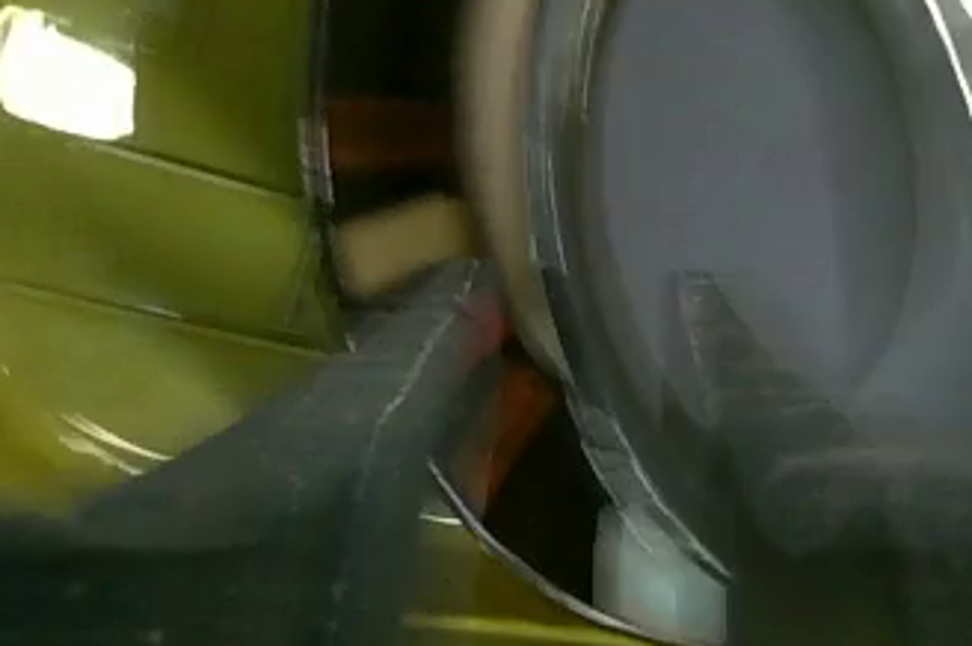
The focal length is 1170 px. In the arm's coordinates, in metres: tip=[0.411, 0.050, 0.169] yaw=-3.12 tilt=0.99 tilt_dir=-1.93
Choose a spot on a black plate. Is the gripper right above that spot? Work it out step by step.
Black plate: at (789, 120)
Going straight down, the gripper lands at: (312, 236)
Offset right in the picture: about 0.064 m
Offset up in the picture: about 0.025 m
Picture right, in the arm's axes = (cos(yaw), sin(yaw)) = (cos(-3.12), sin(-3.12)) = (-1.000, -0.022)
Picture up, in the arm's axes = (-sin(yaw), cos(yaw)) = (0.022, -1.000)
Move = offset right * picture right + offset up * picture up = 0.064 * (-1.000, -0.022) + 0.025 * (0.022, -1.000) = (-0.063, -0.026) m
Goal = tip + move = (0.411, 0.050) + (-0.063, -0.026) = (0.348, 0.024) m
Length of the move = sqrt((-0.063)^2 + (-0.026)^2) = 0.068 m
Lined up (within 0.02 m)? 0.068 >= 0.02, so no
